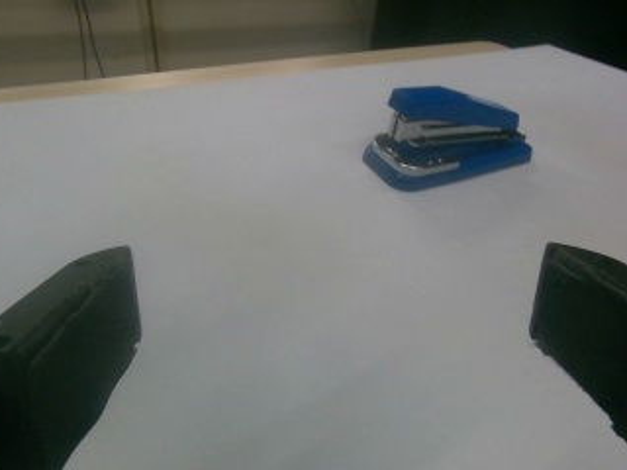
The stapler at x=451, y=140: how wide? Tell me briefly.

That'd be about 6.8 centimetres.

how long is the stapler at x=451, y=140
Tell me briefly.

I'd put the stapler at x=451, y=140 at 11.6 centimetres.

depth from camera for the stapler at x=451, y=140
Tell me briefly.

The camera is 30.3 centimetres from the stapler at x=451, y=140.

